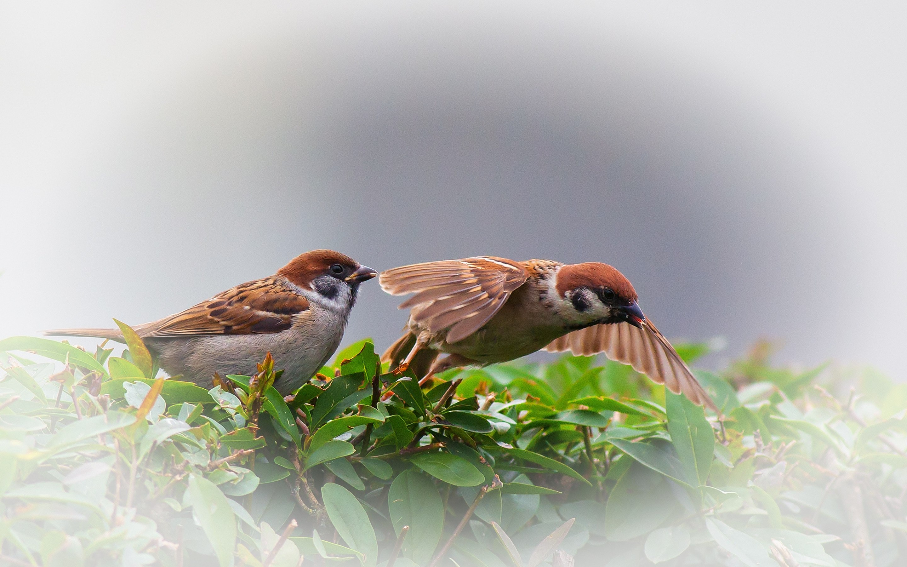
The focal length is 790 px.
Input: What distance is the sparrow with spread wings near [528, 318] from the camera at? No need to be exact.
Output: I'd say 333 mm.
